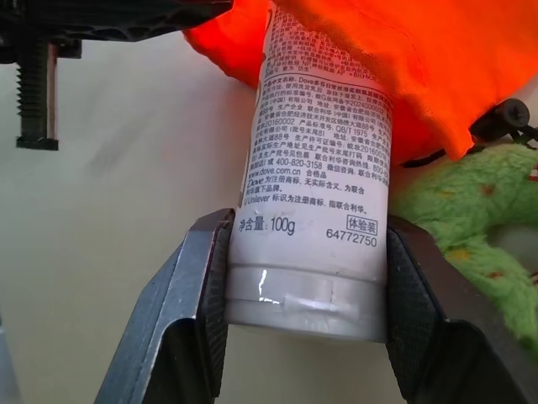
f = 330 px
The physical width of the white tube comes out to 3.7 centimeters.
